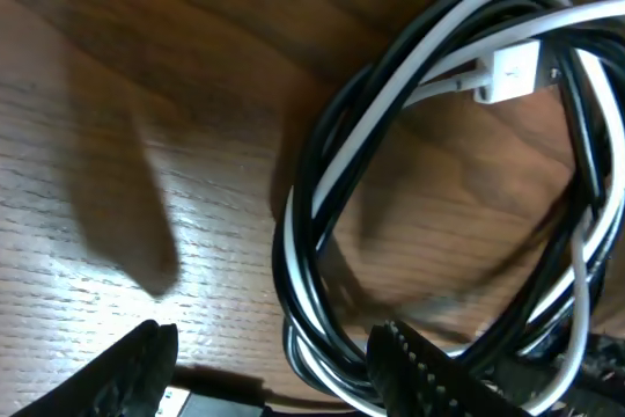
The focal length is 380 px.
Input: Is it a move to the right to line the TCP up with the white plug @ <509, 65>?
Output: yes
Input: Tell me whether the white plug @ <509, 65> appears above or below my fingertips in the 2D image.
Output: above
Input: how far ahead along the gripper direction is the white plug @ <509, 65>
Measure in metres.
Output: around 0.027 m
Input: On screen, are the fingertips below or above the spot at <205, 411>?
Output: above
